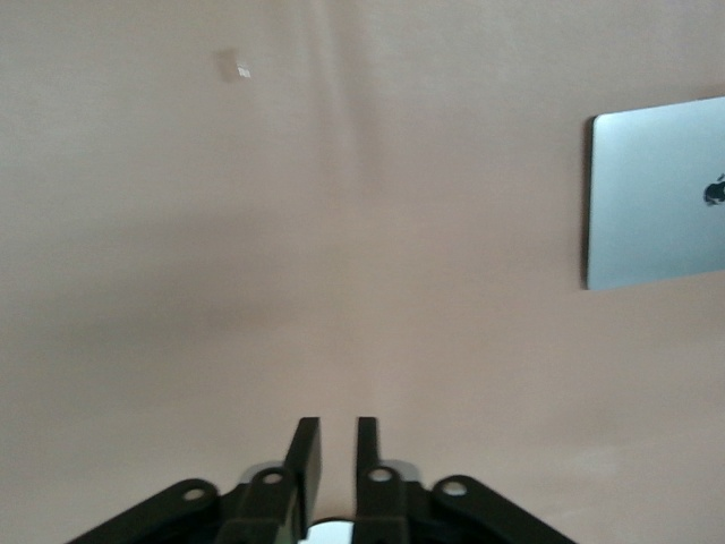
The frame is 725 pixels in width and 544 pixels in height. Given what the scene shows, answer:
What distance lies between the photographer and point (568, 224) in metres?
0.522

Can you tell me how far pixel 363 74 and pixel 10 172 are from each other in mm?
372

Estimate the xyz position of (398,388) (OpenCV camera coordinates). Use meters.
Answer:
(0.042, 0.145, 0.573)

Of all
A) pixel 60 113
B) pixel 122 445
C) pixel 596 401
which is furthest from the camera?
pixel 596 401

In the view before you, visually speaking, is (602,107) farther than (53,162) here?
Yes

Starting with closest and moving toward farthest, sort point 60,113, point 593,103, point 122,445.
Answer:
point 60,113, point 593,103, point 122,445

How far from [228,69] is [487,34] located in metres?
0.262

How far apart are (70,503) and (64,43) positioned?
561 millimetres

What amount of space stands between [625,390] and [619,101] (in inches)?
15.05

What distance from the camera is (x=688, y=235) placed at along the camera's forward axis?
538 mm

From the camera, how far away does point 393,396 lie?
1.890 feet

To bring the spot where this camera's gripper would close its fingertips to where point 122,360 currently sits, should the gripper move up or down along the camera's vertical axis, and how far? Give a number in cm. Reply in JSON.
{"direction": "down", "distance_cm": 3.8}

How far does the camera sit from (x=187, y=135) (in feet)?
1.460

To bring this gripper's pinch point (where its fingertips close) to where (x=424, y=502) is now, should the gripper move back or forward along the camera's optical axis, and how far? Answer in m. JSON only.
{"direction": "back", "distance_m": 0.051}

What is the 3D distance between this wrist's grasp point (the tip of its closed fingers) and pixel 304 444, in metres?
0.018

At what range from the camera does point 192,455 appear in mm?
576

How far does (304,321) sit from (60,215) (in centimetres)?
28.3

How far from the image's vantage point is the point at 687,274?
21.96 inches

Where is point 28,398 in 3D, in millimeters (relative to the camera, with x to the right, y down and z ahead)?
(-408, 147, 526)

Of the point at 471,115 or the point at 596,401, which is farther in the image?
the point at 596,401

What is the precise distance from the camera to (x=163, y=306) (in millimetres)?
504

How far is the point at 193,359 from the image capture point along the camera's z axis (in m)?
0.530

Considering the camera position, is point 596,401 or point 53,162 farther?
point 596,401

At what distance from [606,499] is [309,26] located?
76.8cm

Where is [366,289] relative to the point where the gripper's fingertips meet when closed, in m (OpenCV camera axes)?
(0.011, -0.047, 0.357)

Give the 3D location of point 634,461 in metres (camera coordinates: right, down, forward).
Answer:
(0.403, 0.277, 0.651)

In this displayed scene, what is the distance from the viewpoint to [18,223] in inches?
18.09
